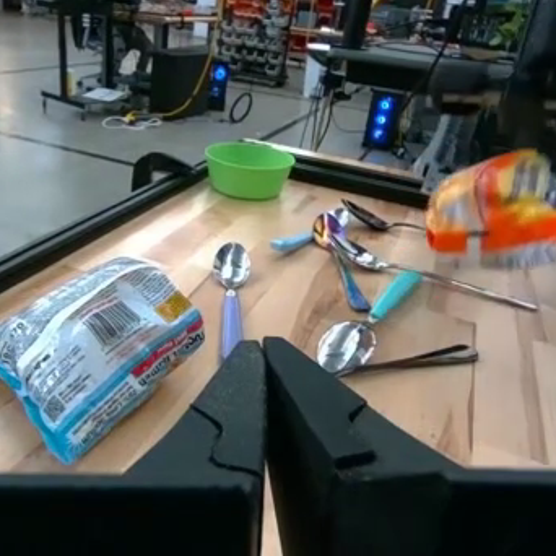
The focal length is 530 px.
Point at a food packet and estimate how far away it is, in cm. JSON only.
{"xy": [83, 351], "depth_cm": 29.4}
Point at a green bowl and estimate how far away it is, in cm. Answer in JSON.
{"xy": [260, 171], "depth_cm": 67.3}
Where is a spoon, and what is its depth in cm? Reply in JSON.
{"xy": [231, 265], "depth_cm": 49.0}
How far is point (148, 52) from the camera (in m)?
4.22
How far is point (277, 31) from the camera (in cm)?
472.3
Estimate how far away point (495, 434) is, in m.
0.34
